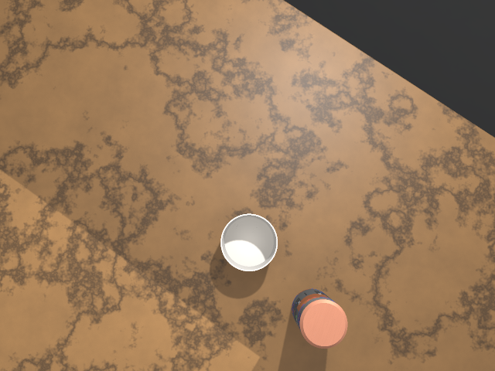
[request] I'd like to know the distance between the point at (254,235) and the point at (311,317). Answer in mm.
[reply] approx. 179 millimetres
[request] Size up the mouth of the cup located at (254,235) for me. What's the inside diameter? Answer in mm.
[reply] approx. 84 millimetres
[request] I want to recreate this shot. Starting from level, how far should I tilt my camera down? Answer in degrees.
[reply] approx. 84°
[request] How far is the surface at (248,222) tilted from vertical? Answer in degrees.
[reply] approx. 90°
